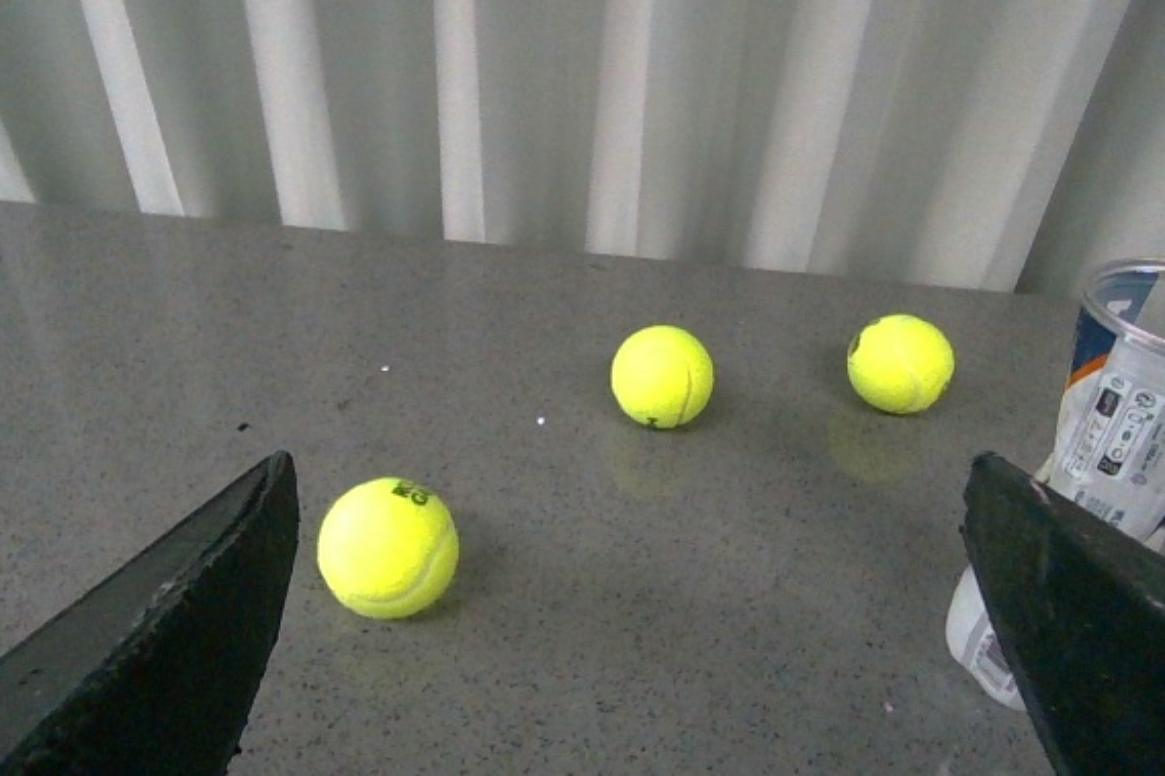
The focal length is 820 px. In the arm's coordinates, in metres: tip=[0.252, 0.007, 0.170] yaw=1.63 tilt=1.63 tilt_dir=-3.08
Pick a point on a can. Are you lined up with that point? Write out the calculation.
Can: at (1125, 430)
Going straight down, the gripper lands: below the picture
Offset right in the picture ≈ 0.201 m
Offset up in the picture ≈ 0.160 m
Picture right, in the arm's axes = (cos(yaw), sin(yaw)) = (cos(1.63), sin(1.63)) = (-0.059, 0.998)
Picture up, in the arm's axes = (-sin(yaw), cos(yaw)) = (-0.998, -0.059)
Move = offset right × picture right + offset up × picture up = 0.201 × (-0.059, 0.998) + 0.160 × (-0.998, -0.059) = (-0.172, 0.191) m
New position = tip + move = (0.252, 0.007) + (-0.172, 0.191) = (0.080, 0.198) m
Length of the move = √((-0.172)² + 0.191²) = 0.257 m
Lined up (within 0.02 m)? 0.257 ≥ 0.02, so no
